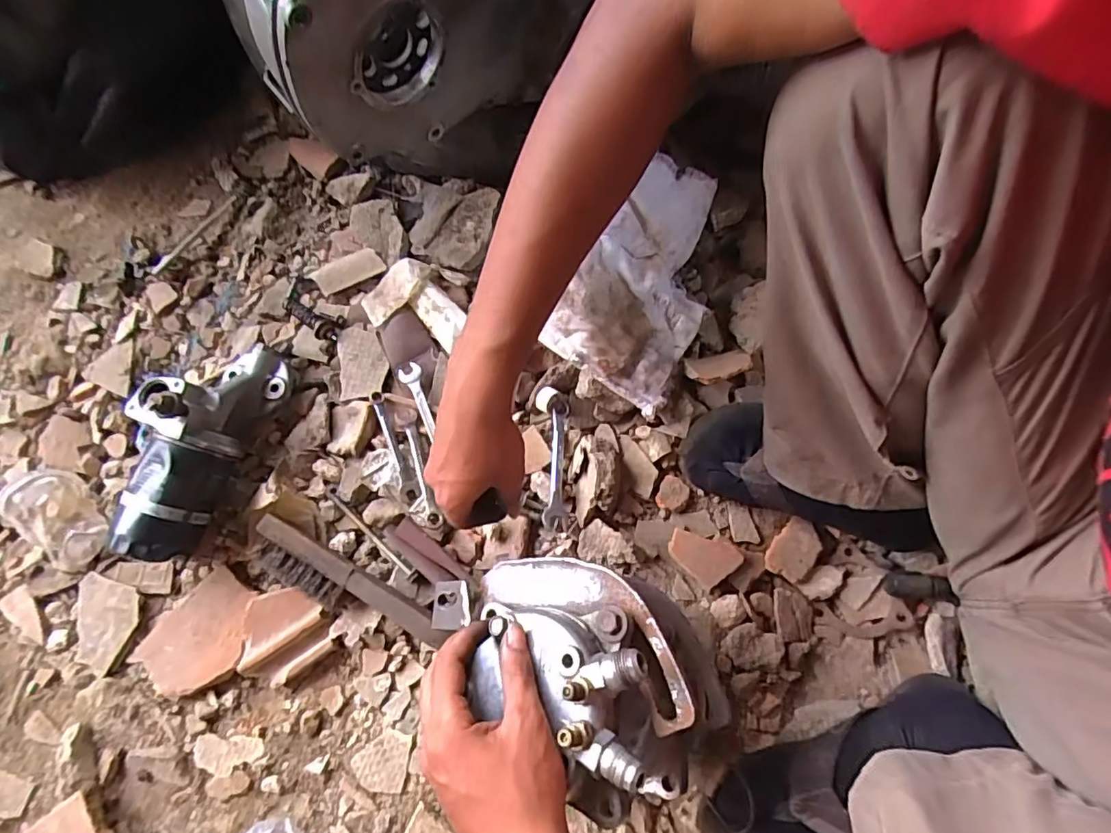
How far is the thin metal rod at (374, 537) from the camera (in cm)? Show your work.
Edges: (326, 492), (416, 578)
Real size ≈ 12.7 cm
Size in pixels = √((416 − 326)² + (578 − 492)²) = 124 px
Focal length ≈ 540 px
Distance = focal length × real size / size in pixels = 540 × 12.7 / 124 = 55.3 cm
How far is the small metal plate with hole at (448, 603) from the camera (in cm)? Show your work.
Edges: (451, 580), (451, 631)
Real size ≈ 4.2 cm
Size in pixels = 631 − 580 = 51 px
Distance = focal length × real size / size in pixels = 540 × 4.2 / 51 = 44.5 cm
